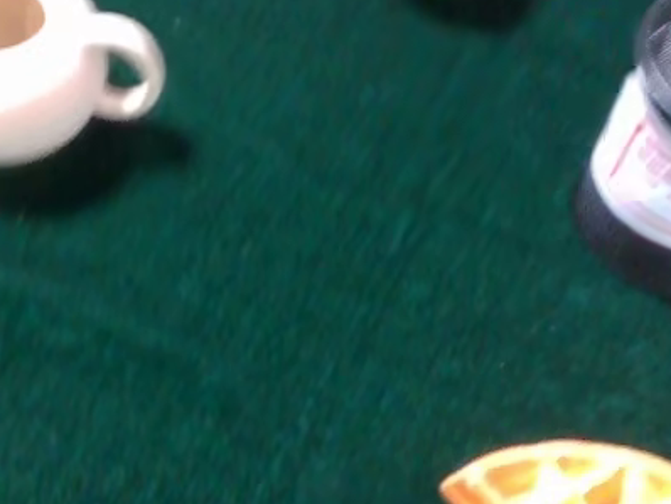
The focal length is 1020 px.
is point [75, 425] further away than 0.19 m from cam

yes

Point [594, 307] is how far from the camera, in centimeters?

43.2 cm

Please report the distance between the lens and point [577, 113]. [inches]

19.2 in

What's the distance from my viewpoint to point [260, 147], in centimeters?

46.2 cm

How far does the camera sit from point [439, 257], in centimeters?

43.9 cm

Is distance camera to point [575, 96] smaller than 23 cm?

no

